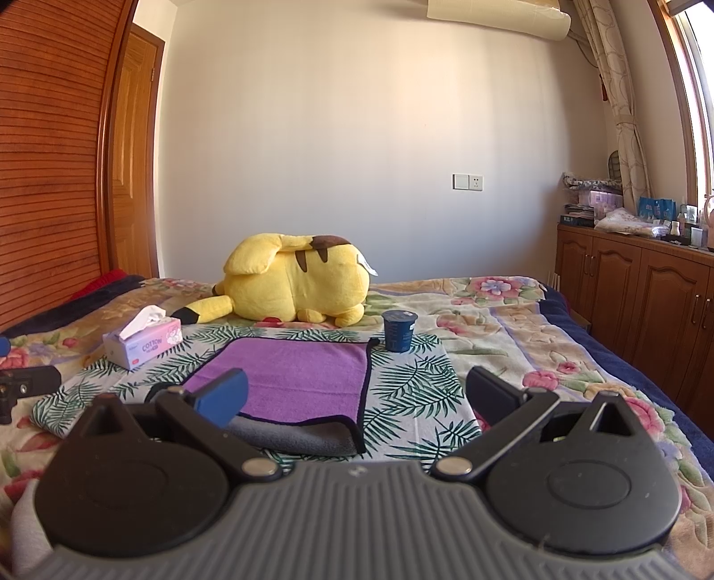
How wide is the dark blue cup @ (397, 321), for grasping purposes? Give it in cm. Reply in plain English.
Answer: Around 5.2 cm, I'd say.
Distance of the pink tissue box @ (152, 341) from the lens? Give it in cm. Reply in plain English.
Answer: Its depth is about 53.7 cm.
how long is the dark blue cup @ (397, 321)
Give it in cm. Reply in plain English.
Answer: Looks like 8.0 cm.
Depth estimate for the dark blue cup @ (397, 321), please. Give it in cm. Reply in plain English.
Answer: The dark blue cup @ (397, 321) sits about 60.2 cm away.
